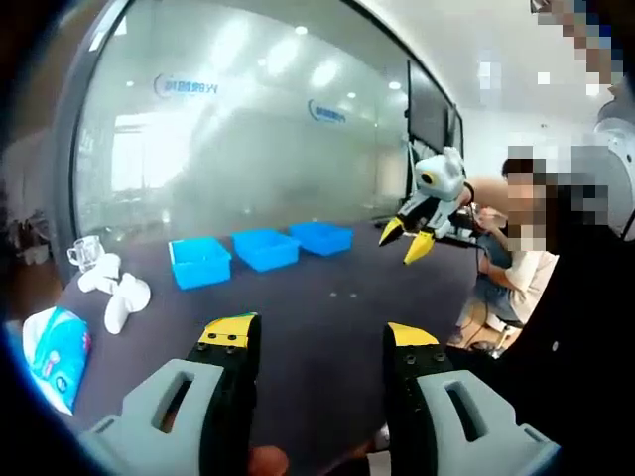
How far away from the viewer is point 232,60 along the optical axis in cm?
52.8

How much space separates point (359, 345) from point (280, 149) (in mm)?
744

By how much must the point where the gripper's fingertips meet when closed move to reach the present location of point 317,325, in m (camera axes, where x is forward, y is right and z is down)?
(0.144, -0.007, 0.080)

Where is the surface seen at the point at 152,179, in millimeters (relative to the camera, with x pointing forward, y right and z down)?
(476, -530, -156)

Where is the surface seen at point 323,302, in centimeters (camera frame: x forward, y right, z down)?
(32.6, 0.0, 11.7)

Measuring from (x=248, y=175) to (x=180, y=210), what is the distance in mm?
277

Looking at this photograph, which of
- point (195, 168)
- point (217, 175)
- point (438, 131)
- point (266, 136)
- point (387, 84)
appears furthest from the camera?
point (387, 84)

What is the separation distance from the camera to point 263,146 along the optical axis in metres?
0.72

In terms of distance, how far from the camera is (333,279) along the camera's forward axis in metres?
0.41

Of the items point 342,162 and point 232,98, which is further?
point 342,162

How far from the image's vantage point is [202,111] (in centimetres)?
53.0

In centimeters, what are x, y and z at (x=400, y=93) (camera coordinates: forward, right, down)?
(128.7, 58.3, -104.4)

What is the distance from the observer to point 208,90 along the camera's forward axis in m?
0.52

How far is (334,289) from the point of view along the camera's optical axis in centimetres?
37.4

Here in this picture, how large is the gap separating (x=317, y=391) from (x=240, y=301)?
0.650 feet

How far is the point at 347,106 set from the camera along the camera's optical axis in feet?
3.16

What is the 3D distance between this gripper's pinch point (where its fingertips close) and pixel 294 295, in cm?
23.6

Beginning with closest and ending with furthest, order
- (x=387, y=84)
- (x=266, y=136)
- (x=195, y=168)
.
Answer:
(x=195, y=168) → (x=266, y=136) → (x=387, y=84)

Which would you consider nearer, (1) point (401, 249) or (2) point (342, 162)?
(1) point (401, 249)

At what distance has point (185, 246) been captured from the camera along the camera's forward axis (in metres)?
0.42

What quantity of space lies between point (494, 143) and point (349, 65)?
308.3cm

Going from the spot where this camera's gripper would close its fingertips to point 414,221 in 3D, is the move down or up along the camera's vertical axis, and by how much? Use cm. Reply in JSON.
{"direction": "up", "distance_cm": 6.6}

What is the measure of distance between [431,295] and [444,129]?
3.711 ft

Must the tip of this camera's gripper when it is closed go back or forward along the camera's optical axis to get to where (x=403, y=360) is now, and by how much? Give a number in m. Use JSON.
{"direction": "back", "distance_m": 0.056}

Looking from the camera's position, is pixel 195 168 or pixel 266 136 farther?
pixel 266 136

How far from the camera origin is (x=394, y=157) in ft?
4.45

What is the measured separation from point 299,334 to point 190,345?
0.467 feet
